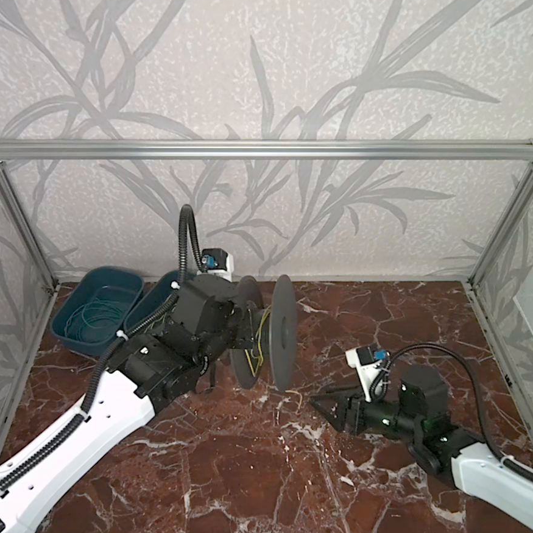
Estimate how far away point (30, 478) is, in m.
0.422
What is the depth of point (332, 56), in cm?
85.1
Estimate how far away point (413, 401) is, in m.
0.674
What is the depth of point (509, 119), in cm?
94.2
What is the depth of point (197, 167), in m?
1.029
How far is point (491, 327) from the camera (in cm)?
119.5
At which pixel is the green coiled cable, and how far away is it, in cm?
(94, 320), 114.7 cm
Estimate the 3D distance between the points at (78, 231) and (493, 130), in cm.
99.7
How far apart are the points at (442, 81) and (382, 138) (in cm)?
15.0
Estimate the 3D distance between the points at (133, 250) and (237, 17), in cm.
60.9
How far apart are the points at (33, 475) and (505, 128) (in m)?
1.080
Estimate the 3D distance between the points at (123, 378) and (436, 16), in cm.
83.1
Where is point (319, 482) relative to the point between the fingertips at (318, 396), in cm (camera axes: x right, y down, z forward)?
1.2, 17.9, 5.6
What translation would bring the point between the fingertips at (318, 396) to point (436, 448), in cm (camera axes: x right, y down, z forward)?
13.5, 4.0, -19.5
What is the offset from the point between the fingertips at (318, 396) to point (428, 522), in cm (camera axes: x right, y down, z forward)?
20.8, 23.7, 0.9
